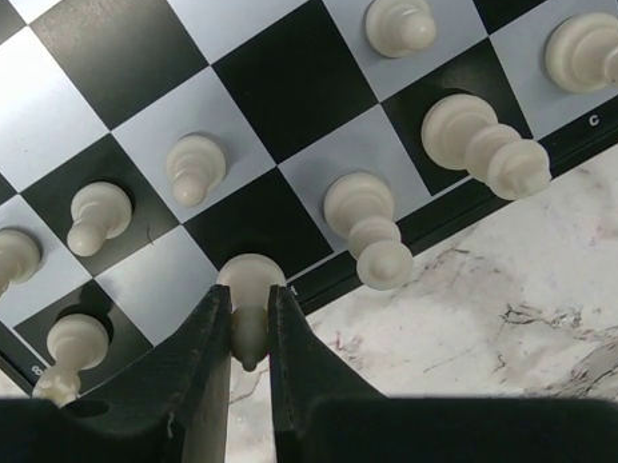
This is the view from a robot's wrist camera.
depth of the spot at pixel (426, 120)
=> I'd say 15.1 cm.
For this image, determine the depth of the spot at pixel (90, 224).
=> The spot at pixel (90, 224) sits about 14.4 cm away.
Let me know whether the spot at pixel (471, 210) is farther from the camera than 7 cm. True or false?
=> True
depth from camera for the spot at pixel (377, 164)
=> The camera is 15.9 cm from the spot at pixel (377, 164).
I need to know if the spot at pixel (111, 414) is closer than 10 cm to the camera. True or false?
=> True
